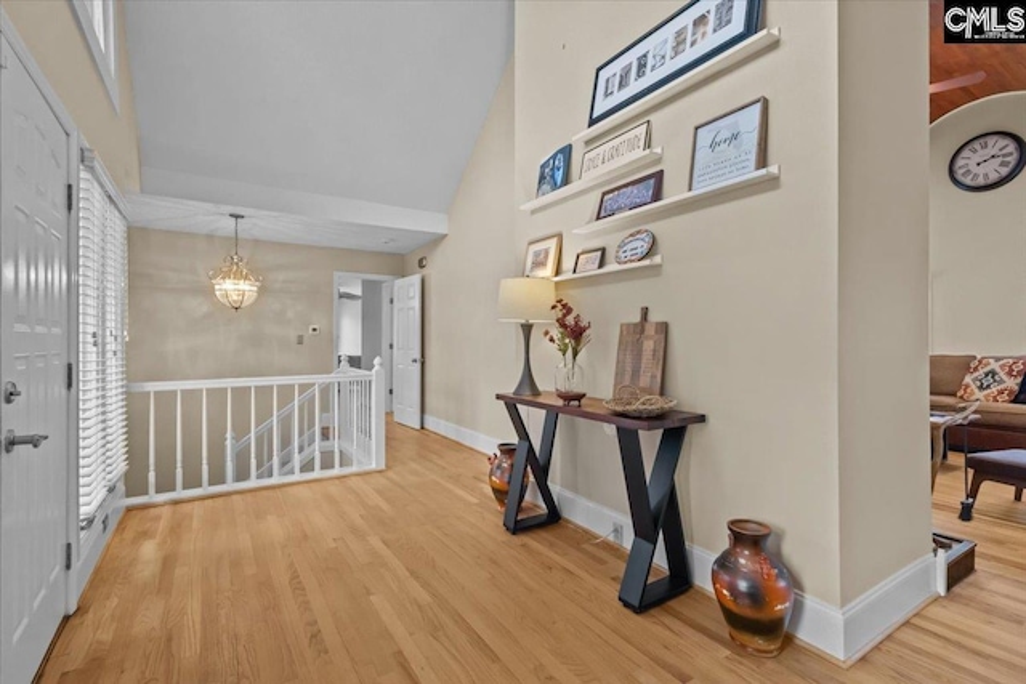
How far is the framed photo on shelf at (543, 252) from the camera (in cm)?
322.5
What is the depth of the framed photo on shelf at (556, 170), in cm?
314.6
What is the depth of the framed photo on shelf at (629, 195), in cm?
259.8
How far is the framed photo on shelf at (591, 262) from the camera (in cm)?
283.1
